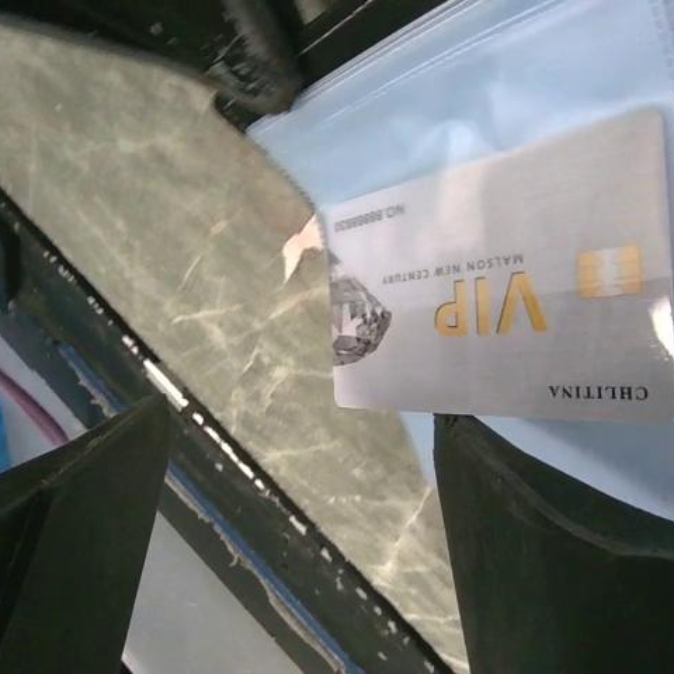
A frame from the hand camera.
Query: Quick one: is the pale VIP credit card at (501, 270) under 11 cm wide? Write 1 for yes and 0 for no.
Result: 1
Query: How far is the pale VIP credit card at (501, 270) from where the picture was taken?
Result: The distance between the lens and the pale VIP credit card at (501, 270) is 12.0 cm.
